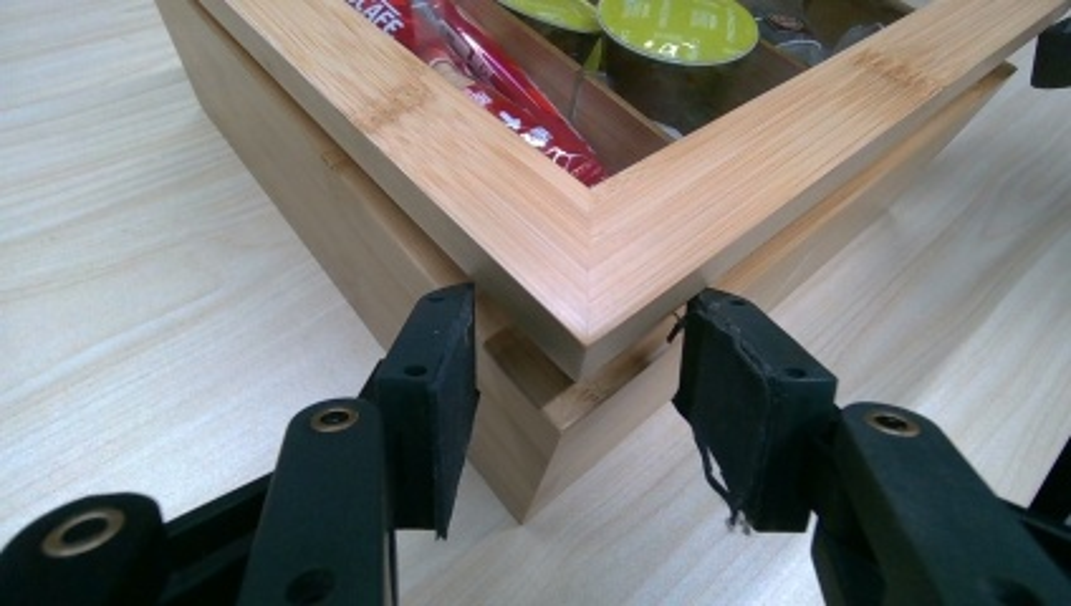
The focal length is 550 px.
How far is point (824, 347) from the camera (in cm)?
21.0
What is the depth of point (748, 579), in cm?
16.0
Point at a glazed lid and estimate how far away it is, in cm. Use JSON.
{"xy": [685, 31], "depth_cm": 17.3}
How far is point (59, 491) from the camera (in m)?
0.152
